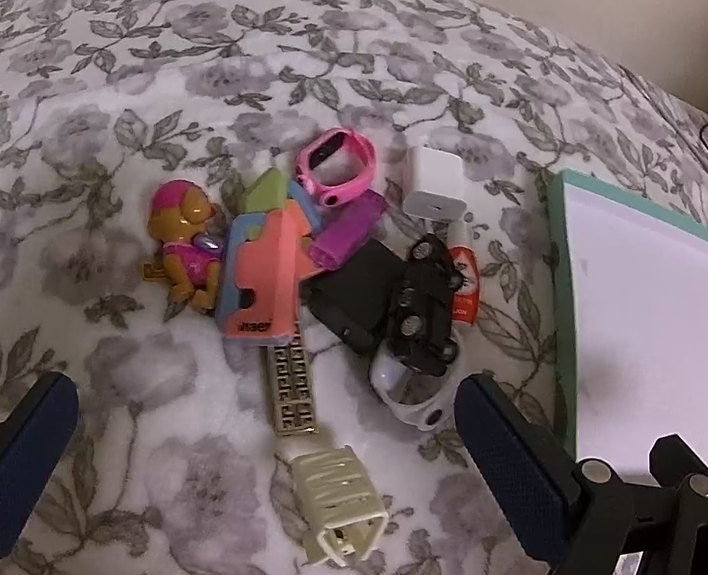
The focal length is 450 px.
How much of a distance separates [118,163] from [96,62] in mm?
142

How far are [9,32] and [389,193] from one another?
45.8 centimetres

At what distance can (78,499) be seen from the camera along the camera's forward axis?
18.3 centimetres

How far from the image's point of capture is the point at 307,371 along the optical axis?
0.747 ft

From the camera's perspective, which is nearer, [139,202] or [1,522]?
[1,522]

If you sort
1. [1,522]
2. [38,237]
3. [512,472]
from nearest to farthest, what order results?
1. [1,522]
2. [512,472]
3. [38,237]

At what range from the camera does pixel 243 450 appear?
8.54 inches

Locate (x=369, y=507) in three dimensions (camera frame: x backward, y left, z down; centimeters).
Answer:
(-17.1, -1.0, 9.1)

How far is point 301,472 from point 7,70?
0.443m

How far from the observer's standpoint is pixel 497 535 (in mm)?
221

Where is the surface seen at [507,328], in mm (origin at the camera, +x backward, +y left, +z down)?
(-280, -101, 27)

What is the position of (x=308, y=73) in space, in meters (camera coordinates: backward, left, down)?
(-0.345, 0.033, -0.180)

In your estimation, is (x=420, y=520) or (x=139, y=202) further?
(x=139, y=202)

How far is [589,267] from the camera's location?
1.026ft

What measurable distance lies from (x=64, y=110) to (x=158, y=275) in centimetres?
18.8

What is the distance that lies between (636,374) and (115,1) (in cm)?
61.4

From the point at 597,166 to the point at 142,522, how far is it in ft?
1.452

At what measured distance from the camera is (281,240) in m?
0.226

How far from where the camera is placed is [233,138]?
304mm

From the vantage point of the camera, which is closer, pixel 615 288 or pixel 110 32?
pixel 615 288

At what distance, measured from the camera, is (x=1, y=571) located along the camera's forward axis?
0.150 metres

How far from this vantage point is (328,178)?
11.91 inches

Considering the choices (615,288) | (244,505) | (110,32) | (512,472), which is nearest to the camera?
(512,472)
